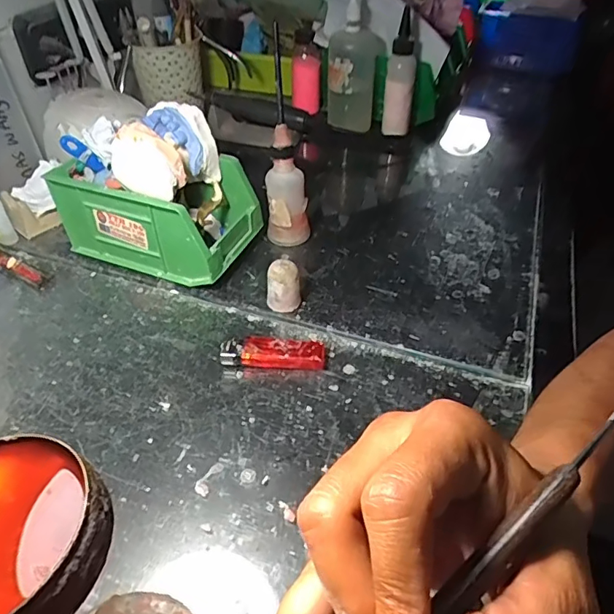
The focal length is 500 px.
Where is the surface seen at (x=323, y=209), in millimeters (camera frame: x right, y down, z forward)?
(28, -166, 854)

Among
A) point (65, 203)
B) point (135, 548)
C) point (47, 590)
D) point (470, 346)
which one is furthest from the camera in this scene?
point (65, 203)

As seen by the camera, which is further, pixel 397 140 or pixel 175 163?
pixel 397 140

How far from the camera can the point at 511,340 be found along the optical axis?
0.42m

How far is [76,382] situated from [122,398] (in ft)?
0.14

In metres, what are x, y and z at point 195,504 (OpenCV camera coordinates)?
(-0.070, 0.125, 0.317)

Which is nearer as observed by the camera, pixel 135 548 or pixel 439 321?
pixel 135 548

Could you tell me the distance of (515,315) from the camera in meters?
0.43

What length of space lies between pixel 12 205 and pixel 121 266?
144mm

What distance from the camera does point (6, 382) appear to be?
1.278 ft

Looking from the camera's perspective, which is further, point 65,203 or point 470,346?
point 65,203

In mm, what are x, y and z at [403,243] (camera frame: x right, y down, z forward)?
(98, -64, 510)

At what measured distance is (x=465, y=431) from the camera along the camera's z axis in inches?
6.69

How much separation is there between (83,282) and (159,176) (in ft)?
0.43

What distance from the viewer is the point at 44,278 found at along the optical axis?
473 mm

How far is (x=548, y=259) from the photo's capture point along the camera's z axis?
19.48 inches

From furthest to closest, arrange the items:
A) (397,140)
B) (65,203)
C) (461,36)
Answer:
(461,36) > (397,140) > (65,203)

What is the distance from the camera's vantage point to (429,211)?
21.89 inches

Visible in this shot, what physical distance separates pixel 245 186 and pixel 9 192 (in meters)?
0.26

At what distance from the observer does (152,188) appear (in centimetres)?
42.7

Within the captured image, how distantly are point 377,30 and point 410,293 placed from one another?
16.60 inches

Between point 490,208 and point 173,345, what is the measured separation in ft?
1.21

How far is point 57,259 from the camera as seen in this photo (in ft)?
1.64
